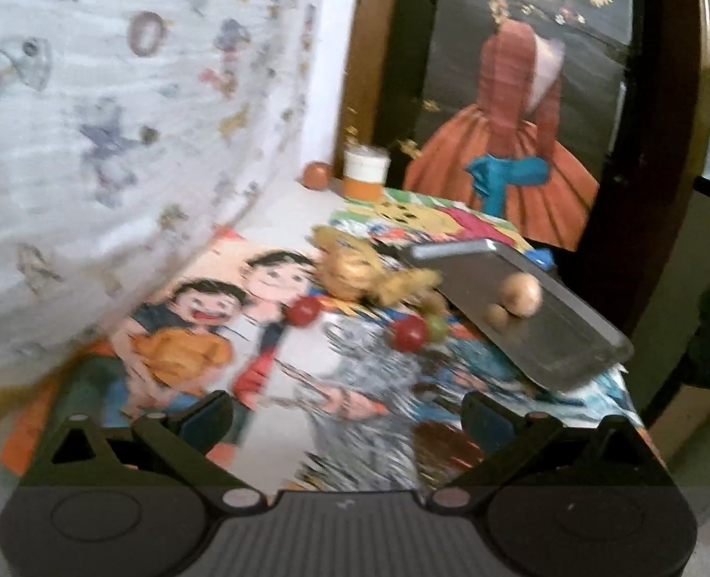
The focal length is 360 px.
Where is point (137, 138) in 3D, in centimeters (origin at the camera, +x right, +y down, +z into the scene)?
(-14.8, -10.5, 19.7)

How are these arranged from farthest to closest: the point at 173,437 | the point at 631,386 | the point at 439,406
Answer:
the point at 631,386
the point at 439,406
the point at 173,437

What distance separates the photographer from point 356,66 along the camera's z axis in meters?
0.652

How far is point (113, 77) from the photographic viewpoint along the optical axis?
154mm

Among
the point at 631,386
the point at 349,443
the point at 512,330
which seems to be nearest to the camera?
the point at 349,443

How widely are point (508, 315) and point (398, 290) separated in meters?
0.143

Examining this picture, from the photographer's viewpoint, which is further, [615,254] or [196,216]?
[615,254]

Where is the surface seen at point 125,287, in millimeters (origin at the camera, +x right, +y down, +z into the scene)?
(-167, -3, 223)

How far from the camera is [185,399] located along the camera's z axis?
0.703 feet

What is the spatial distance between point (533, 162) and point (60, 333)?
3.557 ft

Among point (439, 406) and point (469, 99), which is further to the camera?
point (469, 99)

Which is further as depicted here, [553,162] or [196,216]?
[553,162]

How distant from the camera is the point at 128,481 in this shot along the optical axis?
0.054 meters

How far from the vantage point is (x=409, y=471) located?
0.636ft

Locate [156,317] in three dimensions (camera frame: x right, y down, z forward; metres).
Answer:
(-0.172, 0.024, 0.275)

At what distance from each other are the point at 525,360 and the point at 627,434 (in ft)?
0.899

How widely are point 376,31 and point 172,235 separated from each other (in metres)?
0.631

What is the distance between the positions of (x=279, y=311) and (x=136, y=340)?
0.135m

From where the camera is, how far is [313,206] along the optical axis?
0.624 m

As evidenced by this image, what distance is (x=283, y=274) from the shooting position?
393 mm

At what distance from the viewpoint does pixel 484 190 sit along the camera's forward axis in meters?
0.962

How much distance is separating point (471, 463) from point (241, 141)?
0.380 m

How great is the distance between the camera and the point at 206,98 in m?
0.265
